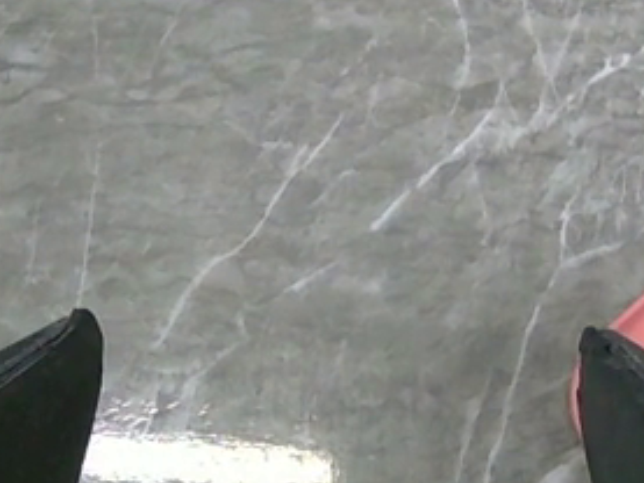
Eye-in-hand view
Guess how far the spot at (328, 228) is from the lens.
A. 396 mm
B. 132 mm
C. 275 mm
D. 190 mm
A.
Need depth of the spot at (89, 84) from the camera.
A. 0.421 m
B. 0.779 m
A.
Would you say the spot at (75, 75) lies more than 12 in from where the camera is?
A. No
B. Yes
B.
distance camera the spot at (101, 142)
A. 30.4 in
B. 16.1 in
B.
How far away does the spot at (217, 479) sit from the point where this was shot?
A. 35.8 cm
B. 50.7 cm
A.
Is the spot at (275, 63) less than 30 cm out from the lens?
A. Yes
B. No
B.
